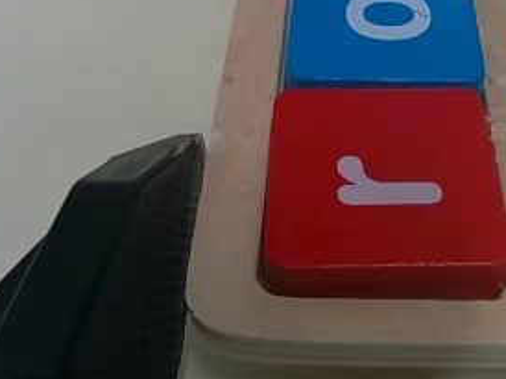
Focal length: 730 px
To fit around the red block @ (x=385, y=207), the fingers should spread 3.0 cm.
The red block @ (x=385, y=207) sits 9.2 cm from the camera.
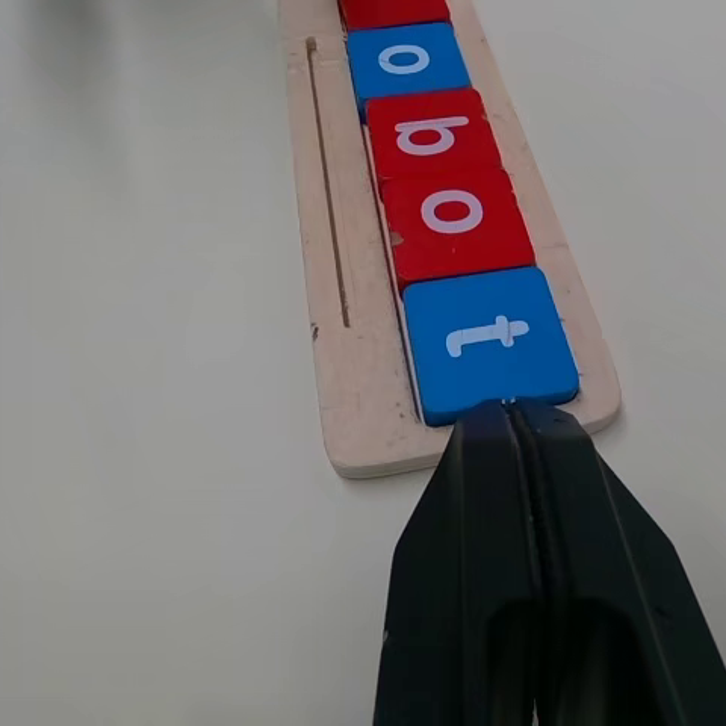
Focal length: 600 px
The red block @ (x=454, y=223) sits 14.5 cm from the camera.
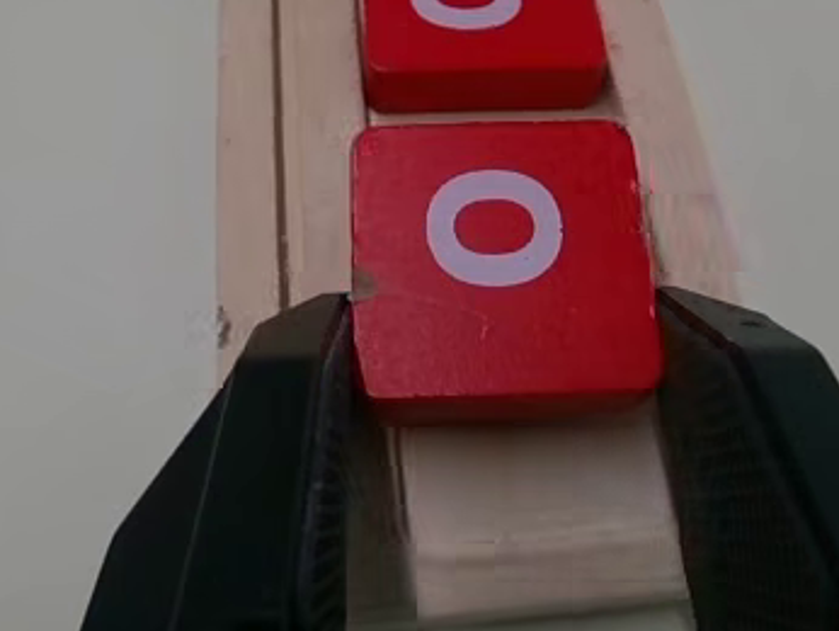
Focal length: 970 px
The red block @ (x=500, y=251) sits 9.6 cm from the camera.
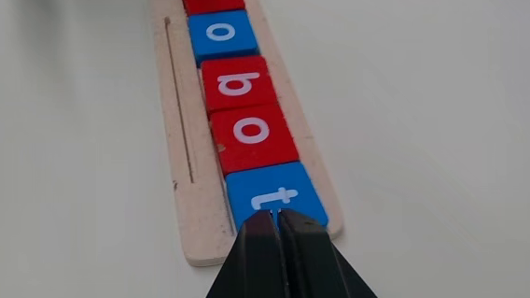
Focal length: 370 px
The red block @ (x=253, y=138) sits 15.9 cm from the camera.
